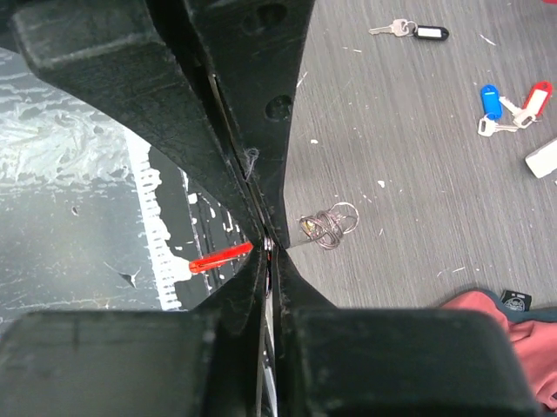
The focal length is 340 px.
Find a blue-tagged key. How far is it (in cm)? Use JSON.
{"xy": [490, 93], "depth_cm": 45.0}
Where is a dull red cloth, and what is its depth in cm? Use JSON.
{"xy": [533, 338], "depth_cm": 3.3}
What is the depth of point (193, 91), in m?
0.073
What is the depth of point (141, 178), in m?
0.472
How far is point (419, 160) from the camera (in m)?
0.456
